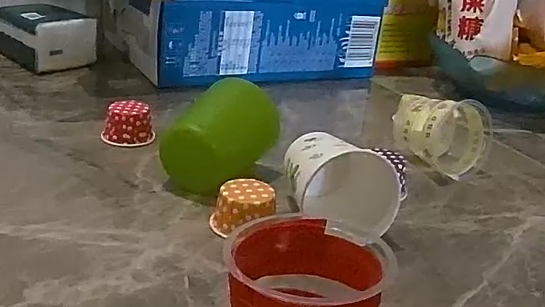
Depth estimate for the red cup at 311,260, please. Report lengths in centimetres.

The red cup at 311,260 sits about 28.9 cm away.

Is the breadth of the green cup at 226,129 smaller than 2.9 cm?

no

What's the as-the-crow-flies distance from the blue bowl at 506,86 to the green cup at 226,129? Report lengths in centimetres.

Estimated: 42.9 cm.

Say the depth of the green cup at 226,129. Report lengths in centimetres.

Maybe 44.4 cm.

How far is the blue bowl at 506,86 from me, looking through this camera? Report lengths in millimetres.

The camera is 712 mm from the blue bowl at 506,86.

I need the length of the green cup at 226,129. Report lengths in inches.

Roughly 4.0 in at its longest.

